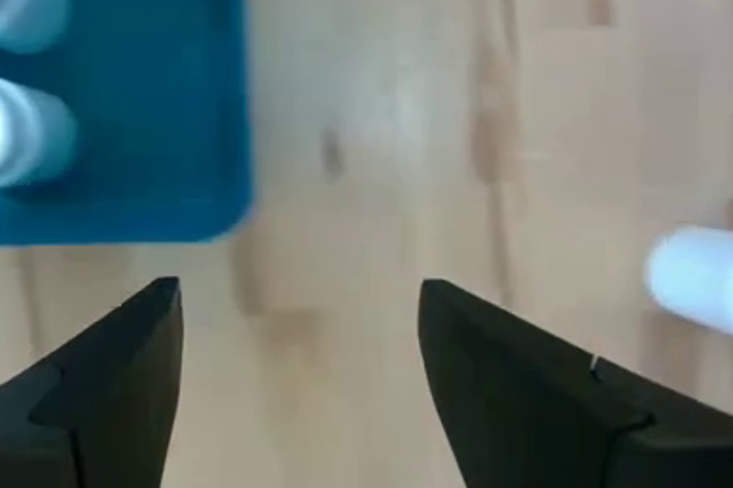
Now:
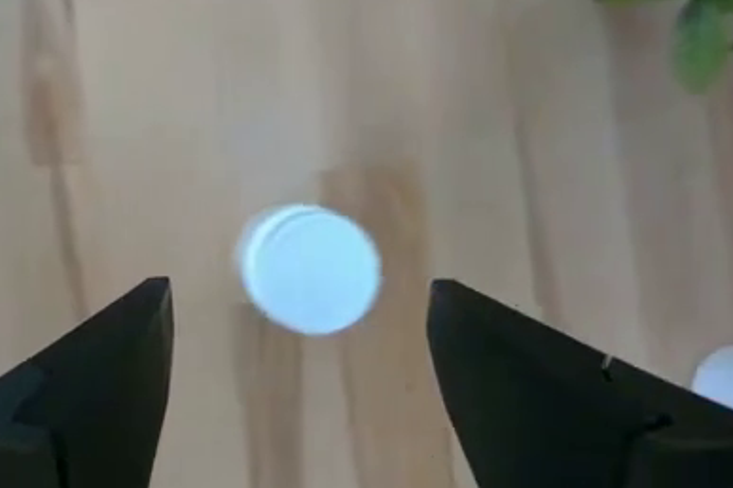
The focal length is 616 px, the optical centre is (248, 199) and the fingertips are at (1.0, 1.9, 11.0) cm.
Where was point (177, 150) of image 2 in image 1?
[601, 171]
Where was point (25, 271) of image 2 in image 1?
[463, 273]
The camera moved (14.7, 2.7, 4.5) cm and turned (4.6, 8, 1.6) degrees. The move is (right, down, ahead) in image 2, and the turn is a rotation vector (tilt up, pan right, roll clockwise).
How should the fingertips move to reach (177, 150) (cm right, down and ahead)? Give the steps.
Match in image 1: (601, 171)
Lens distortion: small
Corrected for the turn = (601, 171) rotated by (-4.6, -8, -1.6) degrees = (494, 213)
Disparity in x = 494 - 177 = 317 px
Pixels from centre = 494 - 248 = 246 px
Depth = (focal length * move right - pixels from centre * move ahead) / disparity = (616 * 14.7 - 246 * 4.5) / 317 = (9055.2 - 1107) / 317 = 7948.2 / 317 = 25.1 cm
Right of the camera = (x - centre x) * depth / focal length = (177 - 248) * 25.1 / 616 = -2.9 cm
Down from the camera = (y - centre y) * depth / focal length = (150 - 199) * 25.1 / 616 = -2.0 cm
From the fingertips = (right, down, depth) - fingertips = (-2.9, -2.0, 25.1) - (1.0, 1.9, 11.0) = (-3.9, -3.9, 14.1) cm
Is that point where the fingertips would close? no
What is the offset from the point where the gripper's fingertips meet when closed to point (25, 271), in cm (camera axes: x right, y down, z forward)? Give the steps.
Match in image 1: (463, 273)
Lens distortion: small
Corrected for the turn = (463, 273) rotated by (-4.6, -8, -1.6) degrees = (375, 315)
Disparity in x = 375 - 25 = 350 px
Pixels from centre = 375 - 248 = 127 px
Depth = (focal length * move right - pixels from centre * move ahead) / disparity = (616 * 14.7 - 127 * 4.5) / 350 = (9055.2 - 571.5) / 350 = 8483.7 / 350 = 24.2 cm
Right of the camera = (x - centre x) * depth / focal length = (25 - 248) * 24.2 / 616 = -8.8 cm
Down from the camera = (y - centre y) * depth / focal length = (271 - 199) * 24.2 / 616 = 2.8 cm
From the fingertips = (right, down, depth) - fingertips = (-8.8, 2.8, 24.2) - (1.0, 1.9, 11.0) = (-9.8, 0.9, 13.2) cm
Is that point where the fingertips would close? no
